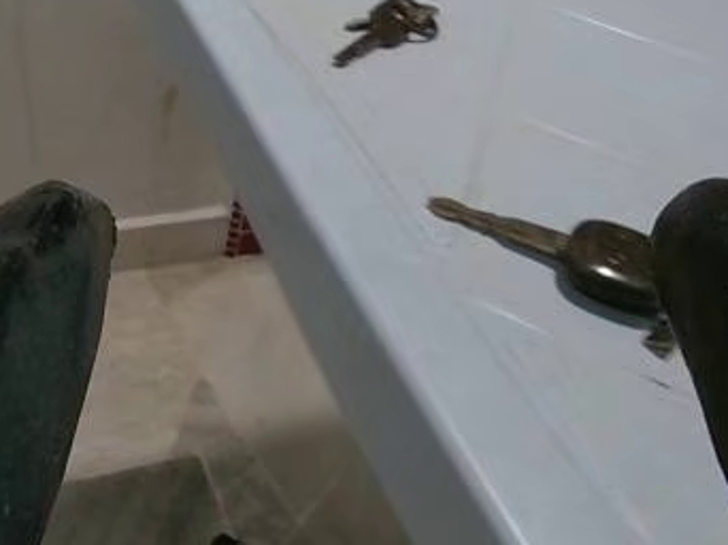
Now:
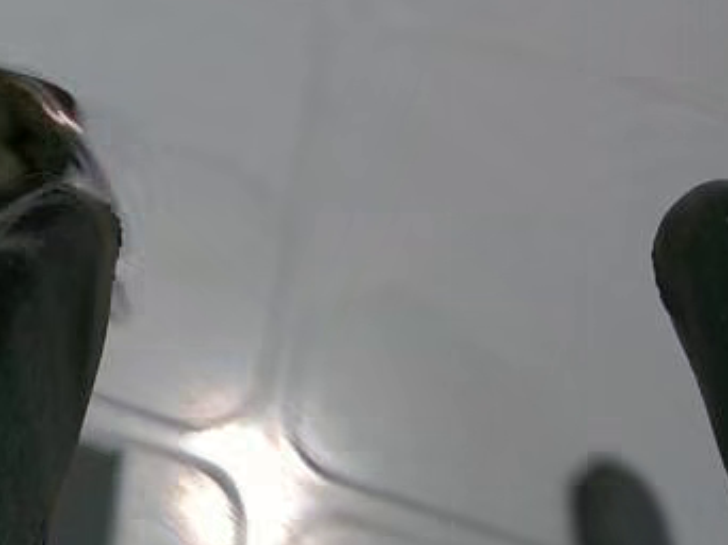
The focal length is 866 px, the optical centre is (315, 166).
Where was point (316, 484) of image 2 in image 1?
out of view
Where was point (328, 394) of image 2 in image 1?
out of view
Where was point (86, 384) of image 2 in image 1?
on the gripper
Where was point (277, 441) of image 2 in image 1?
out of view
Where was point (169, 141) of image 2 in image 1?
hidden
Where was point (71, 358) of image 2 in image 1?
on the gripper
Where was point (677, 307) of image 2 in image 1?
on the gripper
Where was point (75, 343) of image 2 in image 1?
on the gripper
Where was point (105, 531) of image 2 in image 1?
out of view
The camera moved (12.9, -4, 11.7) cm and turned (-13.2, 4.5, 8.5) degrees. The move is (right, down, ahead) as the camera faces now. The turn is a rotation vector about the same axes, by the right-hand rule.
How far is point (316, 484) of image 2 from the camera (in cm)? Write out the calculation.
In image 1: out of view, so can't triangulate
Estimated depth ≈ 12.6 cm
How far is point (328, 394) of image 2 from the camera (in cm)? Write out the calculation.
In image 1: out of view, so can't triangulate
Estimated depth ≈ 13.5 cm
